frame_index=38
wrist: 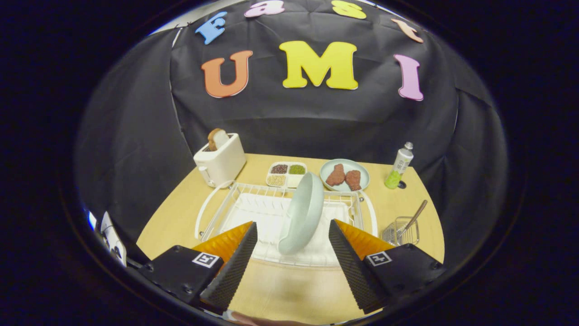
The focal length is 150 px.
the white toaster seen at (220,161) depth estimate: 47.6 cm
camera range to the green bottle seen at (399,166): 43.6 cm
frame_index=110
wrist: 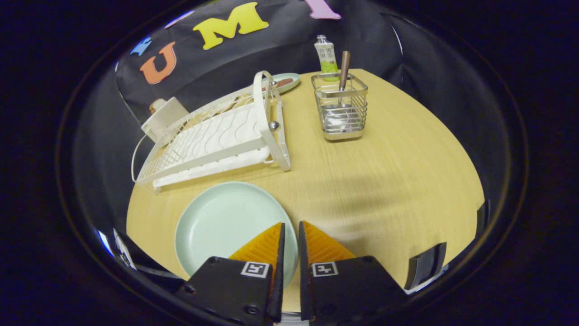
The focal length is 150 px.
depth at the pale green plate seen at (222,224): 18.4 cm
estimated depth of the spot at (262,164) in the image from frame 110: 25.4 cm
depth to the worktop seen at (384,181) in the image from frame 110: 18.0 cm
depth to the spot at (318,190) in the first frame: 25.6 cm
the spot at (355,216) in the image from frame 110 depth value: 16.2 cm
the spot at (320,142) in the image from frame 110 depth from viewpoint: 25.8 cm
